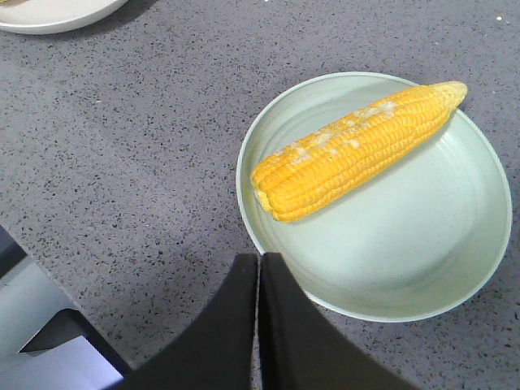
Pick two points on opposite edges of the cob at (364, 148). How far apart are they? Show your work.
Physical span ~ 4.6 cm
Edge pixels: (346, 115), (379, 173)
Span in the image = sqrt((379 - 346)**2 + (173 - 115)**2) = 67 px
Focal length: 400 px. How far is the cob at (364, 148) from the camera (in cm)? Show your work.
Depth = focal length * physical span / span in the image = 400 * 4.6 / 67 = 27.5 cm
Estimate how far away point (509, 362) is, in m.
0.26
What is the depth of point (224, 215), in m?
0.29
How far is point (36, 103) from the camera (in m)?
0.33
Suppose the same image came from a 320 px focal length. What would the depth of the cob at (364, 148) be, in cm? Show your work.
Depth = focal length * physical span / span in the image = 320 * 4.6 / 67 = 22.0 cm
